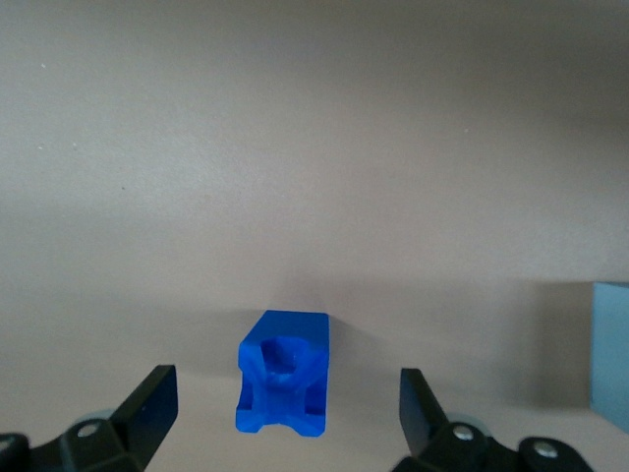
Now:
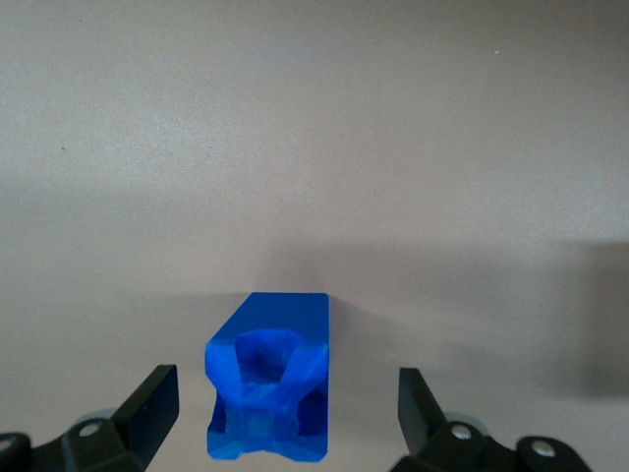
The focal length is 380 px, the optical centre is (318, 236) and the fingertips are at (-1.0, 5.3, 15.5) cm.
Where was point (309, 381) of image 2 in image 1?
[314, 373]
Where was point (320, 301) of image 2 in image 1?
[323, 319]
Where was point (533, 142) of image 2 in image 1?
[494, 200]
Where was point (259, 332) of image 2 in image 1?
[277, 339]
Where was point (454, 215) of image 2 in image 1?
[431, 255]
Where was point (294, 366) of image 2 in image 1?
[304, 363]
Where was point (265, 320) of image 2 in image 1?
[282, 329]
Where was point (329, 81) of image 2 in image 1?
[335, 145]
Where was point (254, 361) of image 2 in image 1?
[272, 359]
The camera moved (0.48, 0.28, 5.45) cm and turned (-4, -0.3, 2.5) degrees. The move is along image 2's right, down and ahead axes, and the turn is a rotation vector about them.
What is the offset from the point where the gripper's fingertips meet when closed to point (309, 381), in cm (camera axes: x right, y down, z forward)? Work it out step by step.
In image 1: (314, 373)
Lens distortion: small
With the camera's turn undone = (314, 373) rotated by (4, 0.3, -2.5) degrees = (321, 344)
Shift in y = 344 - 381 = -37 px
Pixels from centre = 344 - 236 = 108 px
Depth = (focal length · move down - pixels from centre · move ahead) / shift = (380 · 0.28 - 108 · 5.45) / (-37) = (106.4 - 588.6) / (-37) = -482.2 / (-37) = 13.0 cm
Right of the camera = (x - centre x) · depth / focal length = (309 - 318) · 13.0 / 380 = -0.3 cm
Down from the camera = (y - centre y) · depth / focal length = (381 - 236) · 13.0 / 380 = 5.0 cm
From the fingertips = (right, down, depth) - fingertips = (-0.3, 5.0, 13.0) - (-1.0, 5.3, 15.5) = (0.7, -0.3, -2.5) cm
If I closed now, would that point be between the fingertips? yes
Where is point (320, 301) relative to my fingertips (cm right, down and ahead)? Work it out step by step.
In image 1: (323, 319)
Lens distortion: small
With the camera's turn undone = (323, 319) rotated by (4, 0.3, -2.5) degrees = (328, 291)
Shift in y = 291 - 301 = -10 px
Pixels from centre = 291 - 236 = 55 px
Depth = (focal length · move down - pixels from centre · move ahead) / shift = (380 · 0.28 - 55 · 5.45) / (-10) = (106.4 - 299.75) / (-10) = -193.35 / (-10) = 19.3 cm
Right of the camera = (x - centre x) · depth / focal length = (320 - 318) · 19.3 / 380 = 0.1 cm
Down from the camera = (y - centre y) · depth / focal length = (301 - 236) · 19.3 / 380 = 3.3 cm
From the fingertips = (right, down, depth) - fingertips = (0.1, 3.3, 19.3) - (-1.0, 5.3, 15.5) = (1.1, -2.0, 3.8) cm
If I closed now, would that point be between the fingertips? no
